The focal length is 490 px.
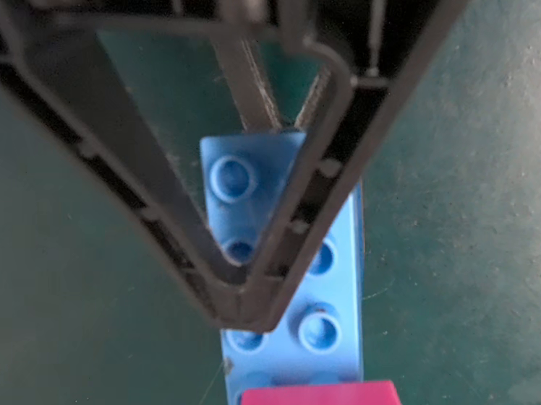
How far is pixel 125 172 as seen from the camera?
78mm

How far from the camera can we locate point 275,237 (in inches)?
3.29

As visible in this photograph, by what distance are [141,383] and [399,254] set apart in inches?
4.61

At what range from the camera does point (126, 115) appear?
0.264ft

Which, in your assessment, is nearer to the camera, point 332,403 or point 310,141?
point 310,141

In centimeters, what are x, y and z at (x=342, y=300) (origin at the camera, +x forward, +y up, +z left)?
(9.8, -1.9, -1.5)

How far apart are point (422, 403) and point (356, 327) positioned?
0.107 m

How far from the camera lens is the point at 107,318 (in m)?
0.202

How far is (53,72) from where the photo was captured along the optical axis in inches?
2.68

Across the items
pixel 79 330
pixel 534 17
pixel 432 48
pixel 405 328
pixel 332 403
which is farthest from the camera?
pixel 79 330

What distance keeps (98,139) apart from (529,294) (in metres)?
0.157

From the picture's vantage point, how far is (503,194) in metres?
0.163

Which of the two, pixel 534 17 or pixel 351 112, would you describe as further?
pixel 534 17

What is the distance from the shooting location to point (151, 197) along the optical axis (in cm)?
8.2

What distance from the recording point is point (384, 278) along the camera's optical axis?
0.177 m

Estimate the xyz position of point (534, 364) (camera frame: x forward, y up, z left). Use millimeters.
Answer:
(171, -58, -101)

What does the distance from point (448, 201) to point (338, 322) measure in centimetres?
9.0

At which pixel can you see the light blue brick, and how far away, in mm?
(317, 334), 99 mm
